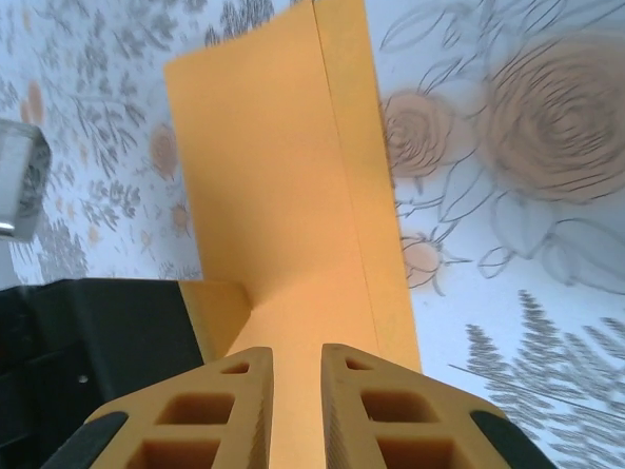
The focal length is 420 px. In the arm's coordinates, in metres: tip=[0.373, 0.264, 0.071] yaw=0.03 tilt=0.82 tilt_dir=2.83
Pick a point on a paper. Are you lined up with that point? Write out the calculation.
Paper: at (274, 174)
Spot straight below the gripper: (423, 295)
Offset right in the image ≈ -0.067 m
Offset up in the image ≈ 0.034 m
Image right, in the arm's axes = (cos(yaw), sin(yaw)) = (cos(0.03), sin(0.03)) = (1.000, 0.030)
Image up, in the arm's axes = (-sin(yaw), cos(yaw)) = (-0.030, 1.000)
Move = offset right × image right + offset up × image up = -0.067 × (1.000, 0.030) + 0.034 × (-0.030, 1.000) = (-0.068, 0.032) m
New position = tip + move = (0.373, 0.264) + (-0.068, 0.032) = (0.305, 0.296) m
Distance to move = √((-0.068)² + 0.032²) = 0.075 m
Lined up (within 0.02 m)? 0.075 ≥ 0.02, so no
